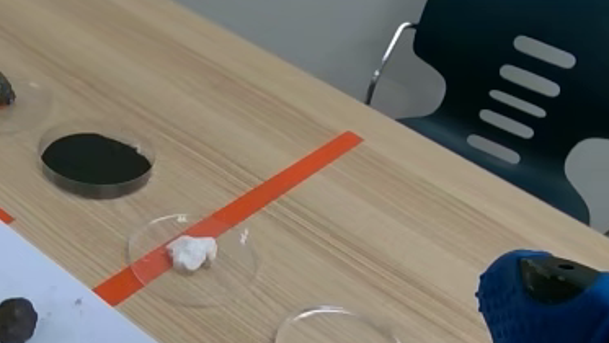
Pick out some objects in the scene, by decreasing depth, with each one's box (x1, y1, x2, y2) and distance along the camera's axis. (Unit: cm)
clear petri dish: [39, 119, 157, 199]; 50.1 cm
clear petri dish: [127, 214, 258, 307]; 45.5 cm
white cotton ball: [167, 235, 217, 273]; 44.0 cm

